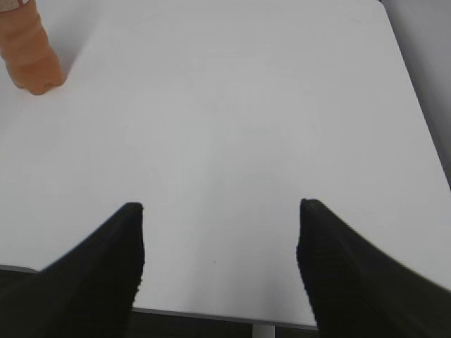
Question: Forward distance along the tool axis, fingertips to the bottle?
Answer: The fingertips would draw even with the bottle after a forward move of 12.9 inches.

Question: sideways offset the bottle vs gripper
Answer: Relative to the jaws, the side-to-side position of the bottle is 8.7 inches left.

